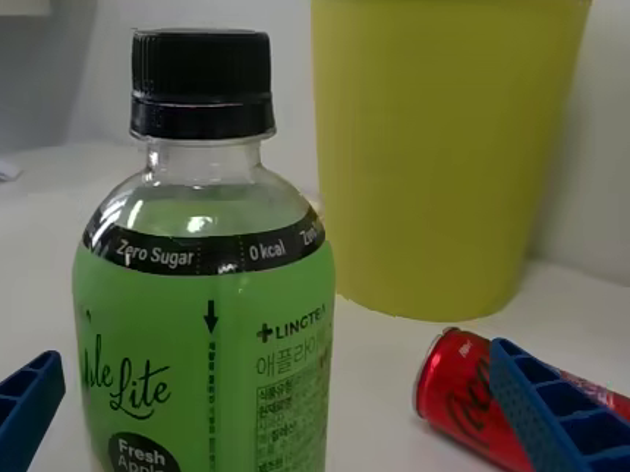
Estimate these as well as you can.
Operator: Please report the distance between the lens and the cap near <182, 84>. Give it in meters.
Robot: 0.116 meters
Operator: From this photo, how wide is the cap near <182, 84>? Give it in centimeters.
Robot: 2.9 centimeters
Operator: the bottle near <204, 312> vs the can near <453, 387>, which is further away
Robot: the can
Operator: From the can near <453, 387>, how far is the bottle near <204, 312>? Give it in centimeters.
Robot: 20.7 centimeters
